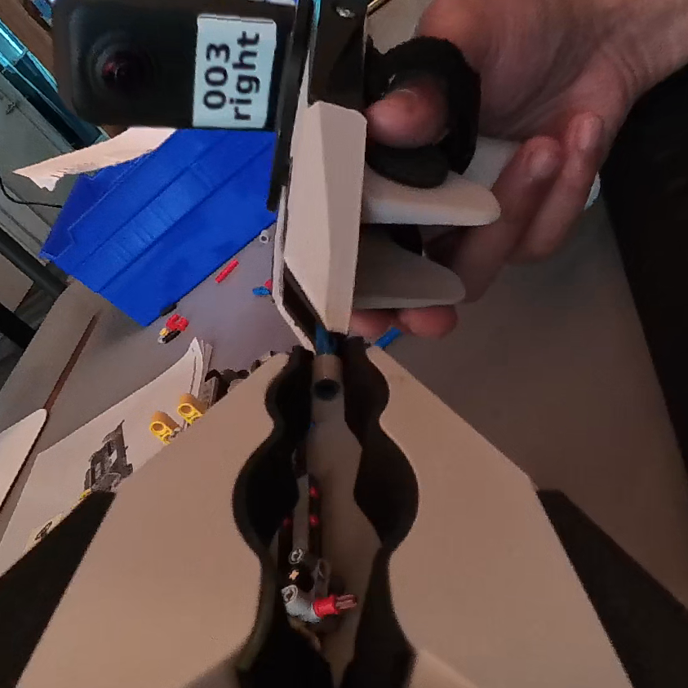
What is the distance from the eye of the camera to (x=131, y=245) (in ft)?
1.773

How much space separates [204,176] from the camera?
1.716 feet

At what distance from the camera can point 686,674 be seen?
0.067 meters

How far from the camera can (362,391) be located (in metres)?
0.130

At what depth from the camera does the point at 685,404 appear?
192mm

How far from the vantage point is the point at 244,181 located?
0.534m

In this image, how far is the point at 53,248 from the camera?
551 mm

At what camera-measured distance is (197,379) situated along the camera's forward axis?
441mm

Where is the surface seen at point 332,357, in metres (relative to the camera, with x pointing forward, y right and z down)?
(0.145, -0.003, 0.004)

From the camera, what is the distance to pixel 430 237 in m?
0.252
